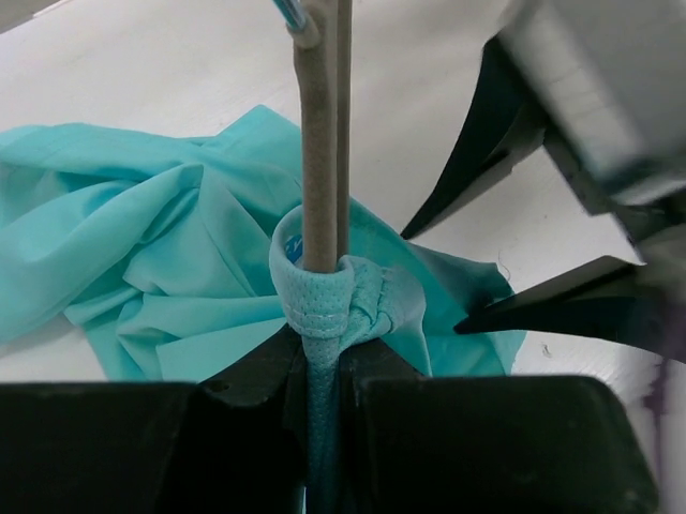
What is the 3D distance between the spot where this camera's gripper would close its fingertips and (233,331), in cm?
14.3

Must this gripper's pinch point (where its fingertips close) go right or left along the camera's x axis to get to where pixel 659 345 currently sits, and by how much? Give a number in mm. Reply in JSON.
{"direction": "right", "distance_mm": 99}

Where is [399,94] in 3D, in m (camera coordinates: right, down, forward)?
(0.049, -0.156, 0.386)

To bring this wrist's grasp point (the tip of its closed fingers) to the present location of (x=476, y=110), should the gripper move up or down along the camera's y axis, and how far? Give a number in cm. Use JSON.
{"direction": "up", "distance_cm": 6.8}

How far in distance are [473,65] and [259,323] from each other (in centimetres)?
32.0

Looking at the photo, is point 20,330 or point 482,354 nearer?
point 482,354

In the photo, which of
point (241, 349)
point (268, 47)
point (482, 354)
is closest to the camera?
point (482, 354)

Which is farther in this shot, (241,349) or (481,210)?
(481,210)

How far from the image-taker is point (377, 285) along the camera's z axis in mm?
105

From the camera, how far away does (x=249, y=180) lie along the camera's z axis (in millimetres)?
305

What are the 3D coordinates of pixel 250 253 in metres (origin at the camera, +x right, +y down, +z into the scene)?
(-0.066, -0.007, 0.287)

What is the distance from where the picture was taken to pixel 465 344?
230 millimetres

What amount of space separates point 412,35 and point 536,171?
0.18 m

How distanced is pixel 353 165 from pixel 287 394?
309mm

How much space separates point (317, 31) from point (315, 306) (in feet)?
0.18

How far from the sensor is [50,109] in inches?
14.11

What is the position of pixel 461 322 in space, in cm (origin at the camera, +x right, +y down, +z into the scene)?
(5.4, 2.8, 19.8)

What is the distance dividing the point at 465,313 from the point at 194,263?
0.18 m

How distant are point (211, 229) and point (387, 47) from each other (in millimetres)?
258

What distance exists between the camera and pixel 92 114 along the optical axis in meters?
0.36

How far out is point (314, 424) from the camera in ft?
0.29

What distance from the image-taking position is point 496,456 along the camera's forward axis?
0.097ft

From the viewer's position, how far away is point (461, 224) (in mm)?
348

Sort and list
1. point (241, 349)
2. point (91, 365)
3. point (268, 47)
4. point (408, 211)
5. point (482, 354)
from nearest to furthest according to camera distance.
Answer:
point (482, 354), point (241, 349), point (91, 365), point (408, 211), point (268, 47)

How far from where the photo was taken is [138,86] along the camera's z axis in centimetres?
37.2

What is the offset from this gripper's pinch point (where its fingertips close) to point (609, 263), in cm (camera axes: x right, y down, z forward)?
(10.2, -1.6, 0.2)
